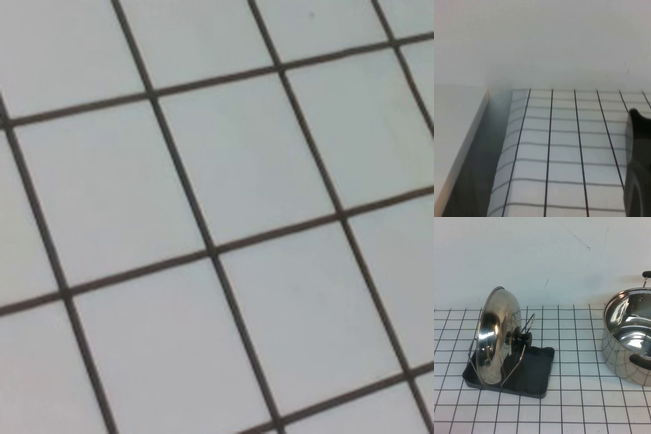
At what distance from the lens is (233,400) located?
1.052ft

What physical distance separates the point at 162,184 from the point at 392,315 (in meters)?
0.07

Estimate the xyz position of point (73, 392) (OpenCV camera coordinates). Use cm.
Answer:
(-3.5, 4.3, 31.2)

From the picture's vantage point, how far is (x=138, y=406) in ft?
1.03

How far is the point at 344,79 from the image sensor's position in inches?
14.35

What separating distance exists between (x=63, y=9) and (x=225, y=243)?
81 mm

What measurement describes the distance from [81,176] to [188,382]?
0.06 meters

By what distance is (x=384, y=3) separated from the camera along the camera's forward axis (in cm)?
37.9

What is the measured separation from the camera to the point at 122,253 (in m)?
0.33

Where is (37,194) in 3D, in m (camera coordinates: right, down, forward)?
(-0.046, -0.006, 0.329)

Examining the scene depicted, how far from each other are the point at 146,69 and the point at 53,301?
73 mm

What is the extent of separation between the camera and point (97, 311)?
0.32 metres

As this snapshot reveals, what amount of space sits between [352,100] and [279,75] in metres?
0.02

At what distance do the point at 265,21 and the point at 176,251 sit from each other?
0.261ft

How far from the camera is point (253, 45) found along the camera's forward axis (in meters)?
0.36

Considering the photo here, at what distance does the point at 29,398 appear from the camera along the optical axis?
12.18 inches

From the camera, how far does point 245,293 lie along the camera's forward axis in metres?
0.33

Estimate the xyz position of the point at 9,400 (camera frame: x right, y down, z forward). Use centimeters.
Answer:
(-4.9, 4.4, 30.8)
